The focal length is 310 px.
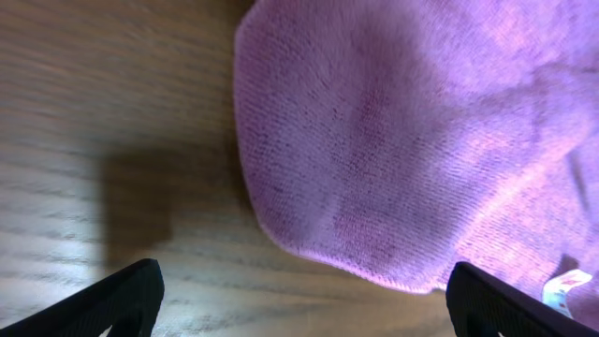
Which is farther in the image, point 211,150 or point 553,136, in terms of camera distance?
point 553,136

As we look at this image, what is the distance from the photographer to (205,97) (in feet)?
0.369

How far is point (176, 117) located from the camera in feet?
0.361

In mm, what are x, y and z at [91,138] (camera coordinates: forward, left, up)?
(102, 71, 11)

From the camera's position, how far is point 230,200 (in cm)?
12.0

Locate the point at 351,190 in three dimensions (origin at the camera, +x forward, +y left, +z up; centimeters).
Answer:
(13.1, -2.1, -0.9)

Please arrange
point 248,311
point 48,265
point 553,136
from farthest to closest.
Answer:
point 553,136 > point 248,311 > point 48,265

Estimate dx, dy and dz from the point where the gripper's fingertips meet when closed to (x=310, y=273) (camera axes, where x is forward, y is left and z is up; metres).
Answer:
(0.039, -0.005, -0.013)

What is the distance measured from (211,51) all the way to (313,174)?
61 mm

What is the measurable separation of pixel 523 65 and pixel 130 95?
0.607 feet

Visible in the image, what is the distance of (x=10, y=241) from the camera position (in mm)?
98

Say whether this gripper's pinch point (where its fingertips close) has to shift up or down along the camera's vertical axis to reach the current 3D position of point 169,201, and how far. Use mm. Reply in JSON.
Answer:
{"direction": "up", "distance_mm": 22}

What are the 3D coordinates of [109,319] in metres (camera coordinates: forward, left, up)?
(0.071, 0.046, -0.036)

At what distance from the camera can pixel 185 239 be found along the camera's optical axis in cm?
11.6

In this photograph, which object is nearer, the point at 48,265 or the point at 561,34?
the point at 48,265

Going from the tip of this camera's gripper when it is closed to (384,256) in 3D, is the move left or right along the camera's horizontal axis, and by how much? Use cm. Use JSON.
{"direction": "right", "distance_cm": 3.8}

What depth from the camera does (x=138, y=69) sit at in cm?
10.4

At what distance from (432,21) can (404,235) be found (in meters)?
0.098

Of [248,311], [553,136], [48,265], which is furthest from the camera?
[553,136]

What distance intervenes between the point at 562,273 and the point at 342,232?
5.97 inches

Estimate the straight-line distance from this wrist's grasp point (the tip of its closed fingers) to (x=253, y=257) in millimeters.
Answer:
36

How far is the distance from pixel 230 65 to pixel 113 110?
0.044m

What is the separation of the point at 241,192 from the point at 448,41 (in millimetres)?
116

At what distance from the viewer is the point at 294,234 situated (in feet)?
0.409

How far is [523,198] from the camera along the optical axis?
16.7 centimetres

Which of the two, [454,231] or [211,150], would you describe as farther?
[454,231]

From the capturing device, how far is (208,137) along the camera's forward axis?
114mm
